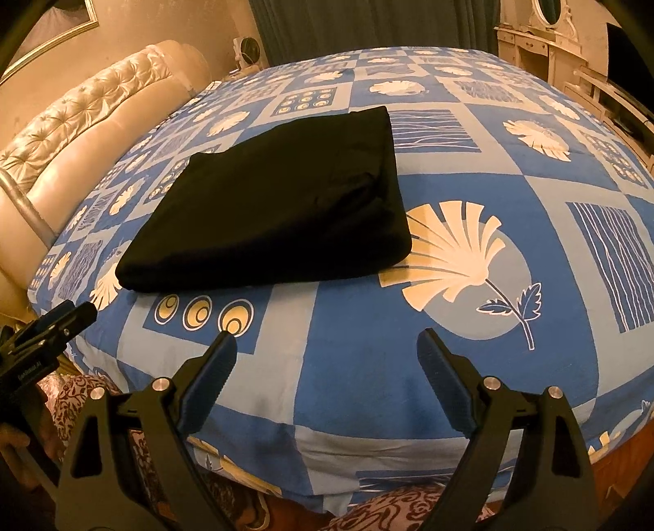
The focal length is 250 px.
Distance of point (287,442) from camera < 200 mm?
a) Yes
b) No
a

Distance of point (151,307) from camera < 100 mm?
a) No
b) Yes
a

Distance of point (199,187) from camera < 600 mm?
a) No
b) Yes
b

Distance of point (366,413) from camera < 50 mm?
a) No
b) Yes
a

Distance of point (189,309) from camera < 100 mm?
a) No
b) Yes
a

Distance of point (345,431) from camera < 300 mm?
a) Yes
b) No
a

